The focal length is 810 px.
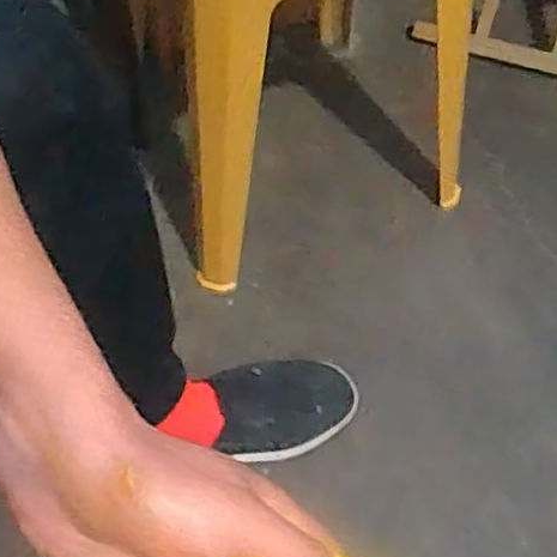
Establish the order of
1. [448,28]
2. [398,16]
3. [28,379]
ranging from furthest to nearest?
[398,16]
[448,28]
[28,379]

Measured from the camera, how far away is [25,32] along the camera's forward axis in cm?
91.1

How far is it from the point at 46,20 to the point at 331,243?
428 millimetres

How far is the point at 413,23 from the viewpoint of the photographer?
1240 mm

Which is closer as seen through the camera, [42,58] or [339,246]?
[42,58]

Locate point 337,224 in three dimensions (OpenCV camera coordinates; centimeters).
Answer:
(7.6, -7.1, 103.8)

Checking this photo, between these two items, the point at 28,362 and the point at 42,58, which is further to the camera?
the point at 42,58

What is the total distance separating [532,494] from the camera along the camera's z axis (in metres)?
0.86

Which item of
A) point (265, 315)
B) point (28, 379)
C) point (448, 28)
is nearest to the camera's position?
point (28, 379)

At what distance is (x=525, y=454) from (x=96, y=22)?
66.9 cm

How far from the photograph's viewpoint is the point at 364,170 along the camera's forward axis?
1.09 meters

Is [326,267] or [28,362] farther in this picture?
[326,267]

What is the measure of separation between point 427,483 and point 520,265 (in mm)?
309

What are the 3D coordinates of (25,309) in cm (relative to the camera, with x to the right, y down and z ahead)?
(-10.5, 1.2, 34.3)

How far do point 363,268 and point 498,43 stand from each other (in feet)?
1.54

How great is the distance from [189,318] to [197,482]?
0.66m

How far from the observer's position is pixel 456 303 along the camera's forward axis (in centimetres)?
98.1

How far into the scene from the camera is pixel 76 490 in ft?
1.07

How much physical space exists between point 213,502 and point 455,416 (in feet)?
2.04

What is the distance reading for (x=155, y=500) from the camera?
324 mm

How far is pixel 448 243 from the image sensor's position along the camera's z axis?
1.03m

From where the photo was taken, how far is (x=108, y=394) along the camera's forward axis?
0.34 m

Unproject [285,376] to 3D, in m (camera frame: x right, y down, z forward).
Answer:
(0.009, 0.105, 0.889)
